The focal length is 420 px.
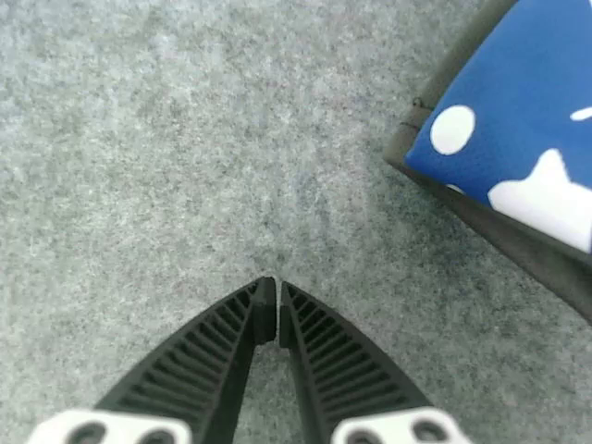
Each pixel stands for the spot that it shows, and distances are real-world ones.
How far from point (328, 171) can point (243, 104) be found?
3.8 cm

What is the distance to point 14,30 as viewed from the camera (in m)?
0.144

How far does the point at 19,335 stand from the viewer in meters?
0.133

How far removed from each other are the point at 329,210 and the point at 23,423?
11.7cm

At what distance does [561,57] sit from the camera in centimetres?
9.4

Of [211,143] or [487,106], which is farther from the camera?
[211,143]

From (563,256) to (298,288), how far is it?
0.072m

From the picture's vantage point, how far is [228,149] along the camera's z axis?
14.3 centimetres

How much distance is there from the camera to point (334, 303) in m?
0.136

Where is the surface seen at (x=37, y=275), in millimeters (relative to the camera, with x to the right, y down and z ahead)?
(-87, 17, 135)

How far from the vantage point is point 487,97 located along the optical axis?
0.102 m

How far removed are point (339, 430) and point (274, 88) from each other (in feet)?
0.369

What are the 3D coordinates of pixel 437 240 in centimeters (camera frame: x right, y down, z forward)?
(4.5, 0.6, 14.2)

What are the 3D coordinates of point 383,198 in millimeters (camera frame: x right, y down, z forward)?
(27, -8, 143)

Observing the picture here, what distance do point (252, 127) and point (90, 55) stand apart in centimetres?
6.1

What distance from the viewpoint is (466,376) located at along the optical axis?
13.5 cm

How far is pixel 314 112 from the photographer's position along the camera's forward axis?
0.146 meters

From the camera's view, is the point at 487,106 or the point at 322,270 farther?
the point at 322,270

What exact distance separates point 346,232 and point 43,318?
4.00 inches

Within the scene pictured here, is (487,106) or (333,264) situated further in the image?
(333,264)

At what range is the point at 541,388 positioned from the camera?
13.6 centimetres
